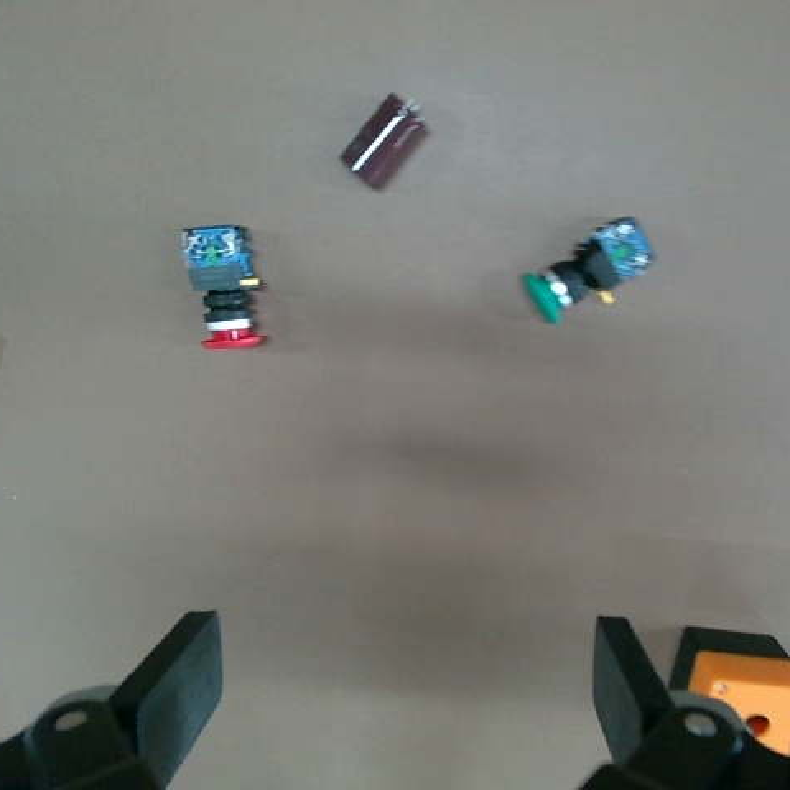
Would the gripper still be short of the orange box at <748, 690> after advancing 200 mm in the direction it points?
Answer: yes
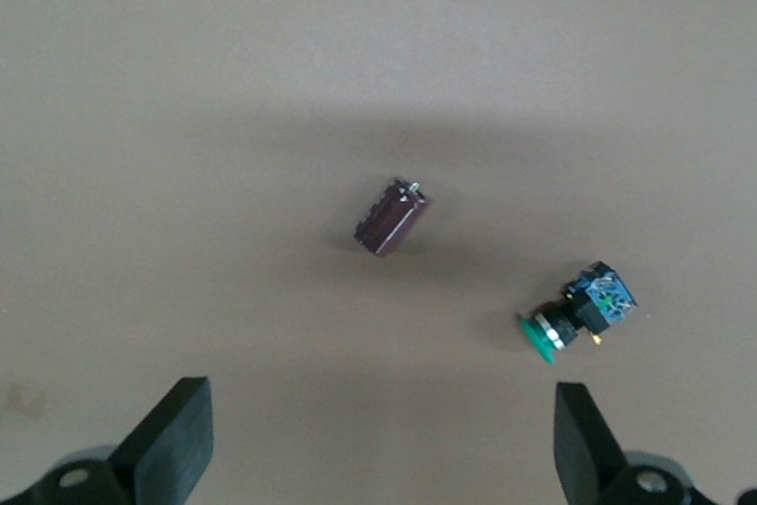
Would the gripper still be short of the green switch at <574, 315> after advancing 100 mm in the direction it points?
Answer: yes
